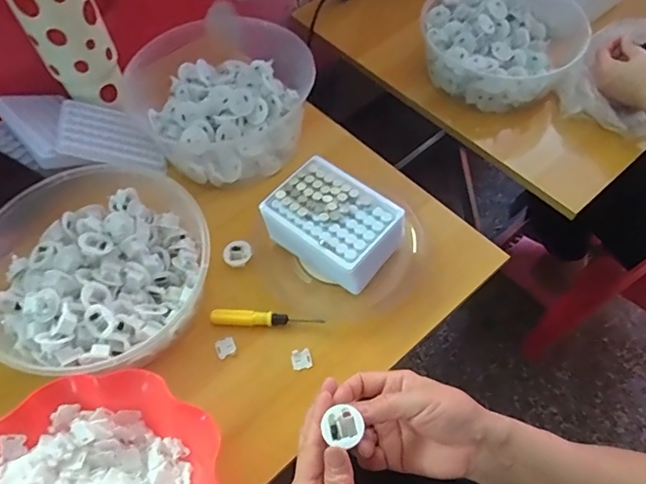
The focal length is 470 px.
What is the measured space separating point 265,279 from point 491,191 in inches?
37.31

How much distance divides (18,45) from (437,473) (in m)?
0.749

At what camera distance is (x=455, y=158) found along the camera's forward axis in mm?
1001

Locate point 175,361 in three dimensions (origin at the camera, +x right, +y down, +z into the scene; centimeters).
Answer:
(-15.5, 12.7, 48.5)

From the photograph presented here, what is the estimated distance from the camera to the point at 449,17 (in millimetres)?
741

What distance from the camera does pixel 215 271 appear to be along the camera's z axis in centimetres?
54.1

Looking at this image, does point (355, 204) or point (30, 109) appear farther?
point (30, 109)

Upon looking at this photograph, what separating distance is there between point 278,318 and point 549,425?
0.792 metres

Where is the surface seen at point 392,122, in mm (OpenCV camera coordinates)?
(127, -213, 874)

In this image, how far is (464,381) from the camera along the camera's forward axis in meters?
1.046

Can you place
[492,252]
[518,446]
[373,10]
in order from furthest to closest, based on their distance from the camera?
[373,10] > [492,252] > [518,446]

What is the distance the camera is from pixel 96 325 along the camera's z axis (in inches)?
17.79

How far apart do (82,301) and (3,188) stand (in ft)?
0.802

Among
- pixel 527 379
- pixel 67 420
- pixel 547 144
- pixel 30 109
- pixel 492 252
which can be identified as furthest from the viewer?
pixel 527 379

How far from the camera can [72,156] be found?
58.0 cm

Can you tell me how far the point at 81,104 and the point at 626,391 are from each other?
1.184 metres

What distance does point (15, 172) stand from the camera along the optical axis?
601 millimetres

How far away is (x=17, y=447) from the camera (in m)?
0.400

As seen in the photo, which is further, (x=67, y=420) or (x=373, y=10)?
(x=373, y=10)

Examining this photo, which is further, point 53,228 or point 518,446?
point 53,228

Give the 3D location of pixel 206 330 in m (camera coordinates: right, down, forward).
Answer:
(-0.127, 0.098, 0.506)

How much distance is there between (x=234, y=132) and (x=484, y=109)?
0.377 m

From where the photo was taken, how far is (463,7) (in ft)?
2.487
